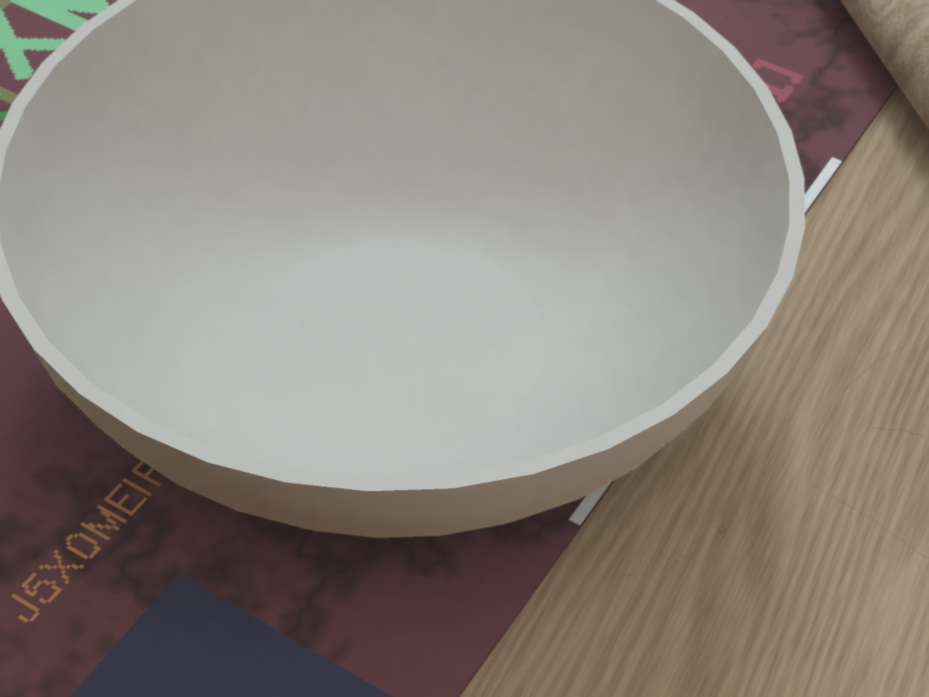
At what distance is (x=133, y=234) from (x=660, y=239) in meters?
0.116

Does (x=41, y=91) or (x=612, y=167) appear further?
(x=612, y=167)

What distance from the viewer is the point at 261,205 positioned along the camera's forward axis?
39.7 cm

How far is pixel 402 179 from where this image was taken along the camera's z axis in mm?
406

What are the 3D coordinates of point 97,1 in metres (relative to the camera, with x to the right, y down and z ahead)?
(-0.099, -0.094, 0.462)

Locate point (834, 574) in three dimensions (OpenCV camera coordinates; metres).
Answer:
(0.075, 0.046, 0.345)

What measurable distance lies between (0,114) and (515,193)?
0.441 ft

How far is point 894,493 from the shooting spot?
0.359 meters

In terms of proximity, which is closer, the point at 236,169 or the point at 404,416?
the point at 404,416

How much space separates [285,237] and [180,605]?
98 mm

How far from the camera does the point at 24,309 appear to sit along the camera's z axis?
31.1cm

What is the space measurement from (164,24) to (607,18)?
3.91 inches

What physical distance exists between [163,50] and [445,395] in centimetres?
10.1

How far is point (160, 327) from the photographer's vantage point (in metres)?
0.369

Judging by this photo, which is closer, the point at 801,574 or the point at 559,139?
the point at 801,574

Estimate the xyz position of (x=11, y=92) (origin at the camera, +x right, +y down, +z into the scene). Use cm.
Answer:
(-11.6, -6.6, 43.7)

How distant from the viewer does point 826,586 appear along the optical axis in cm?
34.3

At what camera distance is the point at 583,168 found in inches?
15.56

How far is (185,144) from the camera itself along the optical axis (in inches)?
15.32

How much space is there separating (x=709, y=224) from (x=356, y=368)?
0.083 meters

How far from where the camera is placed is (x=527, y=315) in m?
0.383
